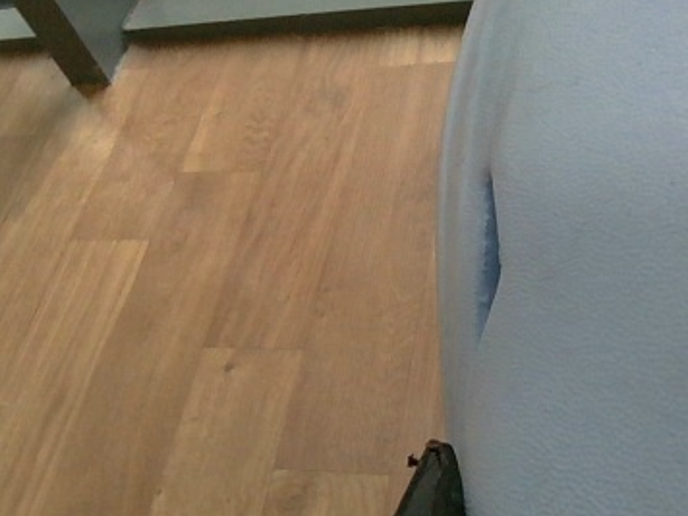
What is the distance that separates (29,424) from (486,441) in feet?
2.527

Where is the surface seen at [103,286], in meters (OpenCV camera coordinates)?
(-0.258, 0.032, 0.849)

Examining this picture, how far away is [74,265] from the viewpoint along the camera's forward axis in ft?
2.894

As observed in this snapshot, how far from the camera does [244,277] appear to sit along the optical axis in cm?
80.0

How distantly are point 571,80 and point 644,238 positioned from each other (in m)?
0.027

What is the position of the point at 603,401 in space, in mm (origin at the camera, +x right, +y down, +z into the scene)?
(24, 13, 69)

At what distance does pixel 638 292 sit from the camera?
0.071 meters

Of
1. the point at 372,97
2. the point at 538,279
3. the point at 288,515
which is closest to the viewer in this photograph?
the point at 538,279

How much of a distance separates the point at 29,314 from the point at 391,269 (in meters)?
0.402

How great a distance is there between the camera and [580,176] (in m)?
0.081

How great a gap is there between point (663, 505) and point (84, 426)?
74.7 centimetres

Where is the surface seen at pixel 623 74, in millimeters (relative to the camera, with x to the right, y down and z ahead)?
(32, -21, 88)

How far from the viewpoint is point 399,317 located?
71.6 cm

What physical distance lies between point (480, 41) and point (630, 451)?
7.1cm

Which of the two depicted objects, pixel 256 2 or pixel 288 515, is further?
pixel 256 2

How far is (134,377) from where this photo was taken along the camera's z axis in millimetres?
761

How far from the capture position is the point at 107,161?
0.977 meters

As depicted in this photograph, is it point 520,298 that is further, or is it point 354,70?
point 354,70

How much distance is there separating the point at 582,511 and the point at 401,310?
2.156ft

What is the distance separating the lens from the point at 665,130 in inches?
3.10

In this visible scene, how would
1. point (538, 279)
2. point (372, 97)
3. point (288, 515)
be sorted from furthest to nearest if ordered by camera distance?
1. point (372, 97)
2. point (288, 515)
3. point (538, 279)

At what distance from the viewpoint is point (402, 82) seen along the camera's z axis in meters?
0.915

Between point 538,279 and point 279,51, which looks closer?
point 538,279
